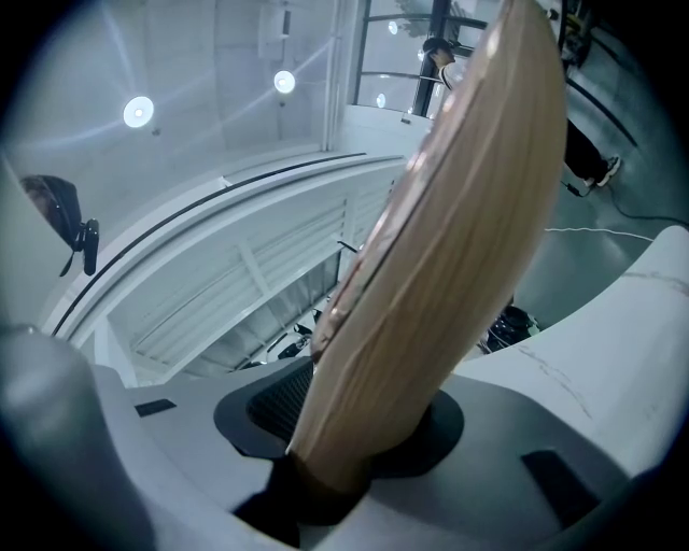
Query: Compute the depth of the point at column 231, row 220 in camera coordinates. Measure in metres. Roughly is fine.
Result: ~1.2 m
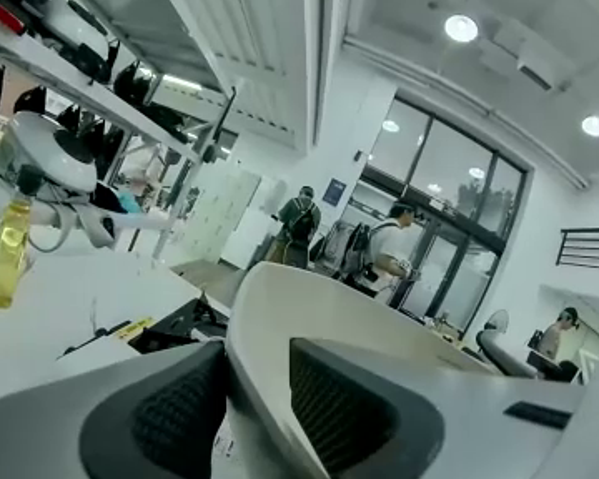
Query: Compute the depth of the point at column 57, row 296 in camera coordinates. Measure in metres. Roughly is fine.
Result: ~0.3 m
